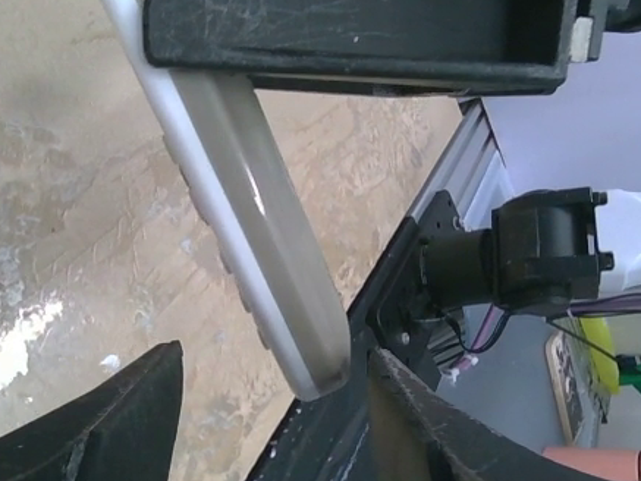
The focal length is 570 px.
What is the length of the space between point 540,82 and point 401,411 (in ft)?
0.222

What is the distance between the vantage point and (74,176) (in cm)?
26.0

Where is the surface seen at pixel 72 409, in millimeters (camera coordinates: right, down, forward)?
(-43, 29, 96)

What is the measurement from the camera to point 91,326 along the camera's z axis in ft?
0.831

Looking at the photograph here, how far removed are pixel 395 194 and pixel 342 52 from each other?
1.318 feet

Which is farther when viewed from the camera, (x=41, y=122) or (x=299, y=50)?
(x=41, y=122)

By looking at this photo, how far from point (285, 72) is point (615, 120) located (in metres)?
0.641

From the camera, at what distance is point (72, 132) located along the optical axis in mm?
263

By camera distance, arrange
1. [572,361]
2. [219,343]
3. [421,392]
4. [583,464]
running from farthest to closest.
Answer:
[572,361], [583,464], [219,343], [421,392]

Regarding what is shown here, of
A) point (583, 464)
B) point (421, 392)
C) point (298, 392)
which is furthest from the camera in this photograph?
point (583, 464)

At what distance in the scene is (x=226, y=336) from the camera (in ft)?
1.048

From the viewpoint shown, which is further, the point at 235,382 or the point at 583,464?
the point at 583,464

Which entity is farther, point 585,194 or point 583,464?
point 583,464

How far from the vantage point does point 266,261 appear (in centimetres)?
12.7

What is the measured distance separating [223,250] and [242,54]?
4.2cm

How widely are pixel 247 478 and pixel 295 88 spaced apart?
0.755ft

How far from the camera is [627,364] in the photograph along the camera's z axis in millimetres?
1250

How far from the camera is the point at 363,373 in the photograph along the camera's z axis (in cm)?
41.2

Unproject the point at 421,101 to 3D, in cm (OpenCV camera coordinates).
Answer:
(10.2, -13.9, 58.6)

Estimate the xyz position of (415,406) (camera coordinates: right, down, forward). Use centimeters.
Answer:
(1.7, 3.0, 10.1)

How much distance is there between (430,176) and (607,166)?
254 mm

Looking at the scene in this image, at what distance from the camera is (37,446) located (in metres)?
0.080

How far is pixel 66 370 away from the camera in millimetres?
240
